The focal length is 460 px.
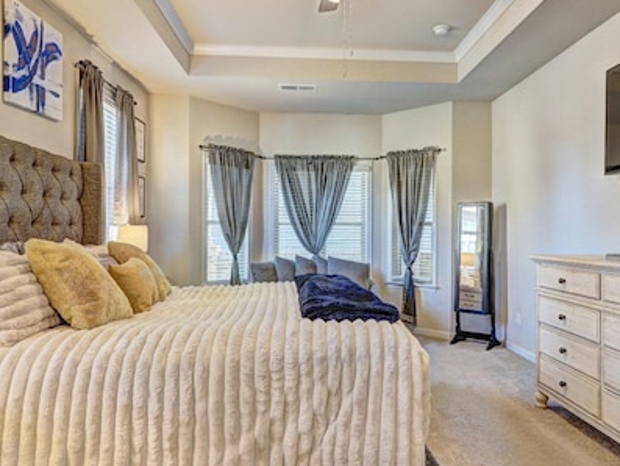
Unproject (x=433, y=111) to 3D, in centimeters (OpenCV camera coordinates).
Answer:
(144, -141, 527)

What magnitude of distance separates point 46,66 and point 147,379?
237cm

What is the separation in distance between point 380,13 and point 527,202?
7.38 feet

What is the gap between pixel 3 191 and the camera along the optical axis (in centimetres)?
234

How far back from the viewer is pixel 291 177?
561 centimetres

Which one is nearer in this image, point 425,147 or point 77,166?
point 77,166

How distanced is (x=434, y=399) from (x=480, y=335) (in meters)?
1.85

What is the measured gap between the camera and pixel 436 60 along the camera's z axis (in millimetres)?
4430

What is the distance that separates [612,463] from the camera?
2387mm

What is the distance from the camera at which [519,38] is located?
11.1ft

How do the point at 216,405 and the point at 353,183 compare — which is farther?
the point at 353,183

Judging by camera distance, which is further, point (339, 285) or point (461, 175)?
point (461, 175)

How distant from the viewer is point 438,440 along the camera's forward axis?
2.67 metres

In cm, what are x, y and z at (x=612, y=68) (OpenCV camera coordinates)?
(197, -107, 291)

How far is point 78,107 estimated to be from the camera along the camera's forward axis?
3315 mm

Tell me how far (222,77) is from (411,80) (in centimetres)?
181

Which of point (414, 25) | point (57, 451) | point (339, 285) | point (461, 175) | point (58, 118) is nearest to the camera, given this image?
point (57, 451)

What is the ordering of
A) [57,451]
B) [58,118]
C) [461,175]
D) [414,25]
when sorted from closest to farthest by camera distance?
[57,451] → [58,118] → [414,25] → [461,175]

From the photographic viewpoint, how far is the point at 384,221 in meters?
5.74

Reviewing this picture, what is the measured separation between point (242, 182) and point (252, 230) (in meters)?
0.63

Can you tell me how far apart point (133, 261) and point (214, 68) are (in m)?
2.53

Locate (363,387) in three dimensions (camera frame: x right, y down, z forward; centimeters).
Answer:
(17, 50, 148)

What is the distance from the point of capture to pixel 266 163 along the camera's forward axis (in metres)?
5.72
